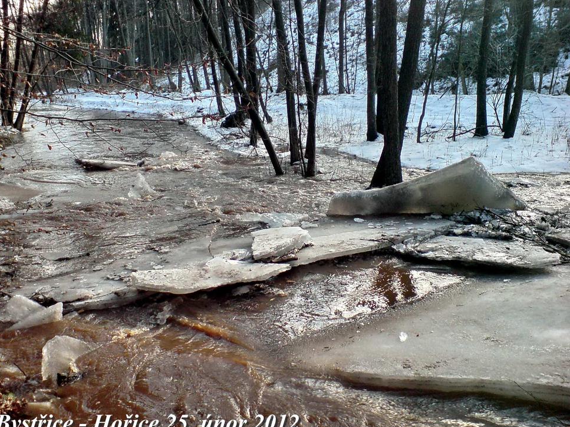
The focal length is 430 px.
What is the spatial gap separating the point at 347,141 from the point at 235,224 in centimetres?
937

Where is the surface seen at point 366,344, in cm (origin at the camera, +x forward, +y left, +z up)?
(333, -63, -102)

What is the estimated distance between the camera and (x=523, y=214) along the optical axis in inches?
231

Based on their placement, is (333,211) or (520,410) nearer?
(520,410)

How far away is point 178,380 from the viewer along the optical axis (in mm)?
3037

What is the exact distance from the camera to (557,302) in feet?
11.7

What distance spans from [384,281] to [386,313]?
65 cm

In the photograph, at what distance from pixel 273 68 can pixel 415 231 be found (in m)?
5.56

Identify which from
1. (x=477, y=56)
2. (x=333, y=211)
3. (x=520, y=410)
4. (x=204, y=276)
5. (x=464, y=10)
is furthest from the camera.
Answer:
(x=477, y=56)

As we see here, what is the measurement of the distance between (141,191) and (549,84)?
23.6 m

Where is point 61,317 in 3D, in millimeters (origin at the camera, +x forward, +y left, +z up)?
(3833, 2028, -942)

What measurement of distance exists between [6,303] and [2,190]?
18.6 feet

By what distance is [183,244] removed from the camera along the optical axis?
18.1ft

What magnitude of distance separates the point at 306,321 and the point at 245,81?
9419 mm

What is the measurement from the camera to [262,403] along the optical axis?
279 centimetres

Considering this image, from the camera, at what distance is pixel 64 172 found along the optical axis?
413 inches

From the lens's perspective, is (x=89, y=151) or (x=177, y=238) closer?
(x=177, y=238)

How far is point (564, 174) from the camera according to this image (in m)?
9.11

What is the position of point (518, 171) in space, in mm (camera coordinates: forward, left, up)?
(9788, -5305, 964)

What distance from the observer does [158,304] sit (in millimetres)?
4116

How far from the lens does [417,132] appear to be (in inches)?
577

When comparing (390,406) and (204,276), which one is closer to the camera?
(390,406)

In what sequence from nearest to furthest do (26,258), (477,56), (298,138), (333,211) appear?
(26,258)
(333,211)
(298,138)
(477,56)
